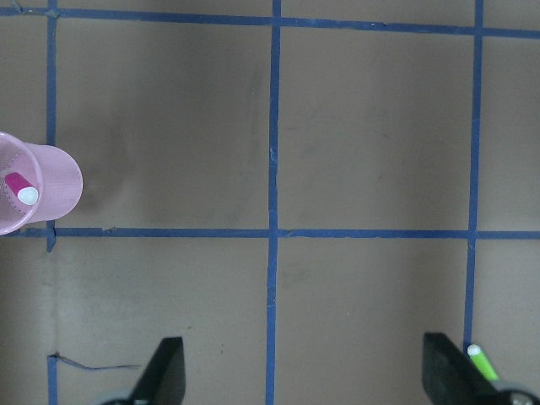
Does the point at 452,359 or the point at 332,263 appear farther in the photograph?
the point at 332,263

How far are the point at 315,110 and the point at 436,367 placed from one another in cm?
34.9

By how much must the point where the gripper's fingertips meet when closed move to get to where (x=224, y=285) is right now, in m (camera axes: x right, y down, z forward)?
(-0.069, 0.038, 0.287)

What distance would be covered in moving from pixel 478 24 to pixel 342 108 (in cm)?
18.9

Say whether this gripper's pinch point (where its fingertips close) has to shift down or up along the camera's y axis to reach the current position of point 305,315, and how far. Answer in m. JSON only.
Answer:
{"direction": "down", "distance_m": 0.074}

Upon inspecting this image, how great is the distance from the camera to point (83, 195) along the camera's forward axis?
431mm

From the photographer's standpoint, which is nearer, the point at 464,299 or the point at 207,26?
the point at 207,26

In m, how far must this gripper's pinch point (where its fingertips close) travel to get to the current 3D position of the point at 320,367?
0.332

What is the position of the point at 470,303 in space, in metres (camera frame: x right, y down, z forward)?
(0.235, 0.125, 0.468)

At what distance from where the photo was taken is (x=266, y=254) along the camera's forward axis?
1.470 feet

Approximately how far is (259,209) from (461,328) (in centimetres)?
28.4

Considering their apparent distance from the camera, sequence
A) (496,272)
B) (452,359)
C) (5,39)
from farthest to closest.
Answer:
(496,272)
(5,39)
(452,359)

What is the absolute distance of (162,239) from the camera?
1.440 feet

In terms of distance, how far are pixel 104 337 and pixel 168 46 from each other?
0.333 meters

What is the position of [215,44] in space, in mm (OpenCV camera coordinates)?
(-66, -173, 433)

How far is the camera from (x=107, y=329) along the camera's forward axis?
44.0 centimetres

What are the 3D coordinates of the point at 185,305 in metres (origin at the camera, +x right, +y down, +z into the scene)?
(-0.102, 0.120, 0.444)

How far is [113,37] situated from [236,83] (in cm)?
14.2

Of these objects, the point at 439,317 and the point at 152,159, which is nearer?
the point at 152,159

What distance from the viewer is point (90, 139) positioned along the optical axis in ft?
1.406

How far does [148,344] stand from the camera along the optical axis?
1.456ft

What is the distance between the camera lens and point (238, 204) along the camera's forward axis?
443 mm

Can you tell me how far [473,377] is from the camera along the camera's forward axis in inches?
4.45

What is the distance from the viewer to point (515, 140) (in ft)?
1.517

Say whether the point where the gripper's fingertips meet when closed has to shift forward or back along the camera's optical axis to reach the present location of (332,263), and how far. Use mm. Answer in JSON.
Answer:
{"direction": "forward", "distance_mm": 294}

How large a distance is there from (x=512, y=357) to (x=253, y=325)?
32.1cm

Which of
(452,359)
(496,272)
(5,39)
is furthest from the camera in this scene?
(496,272)
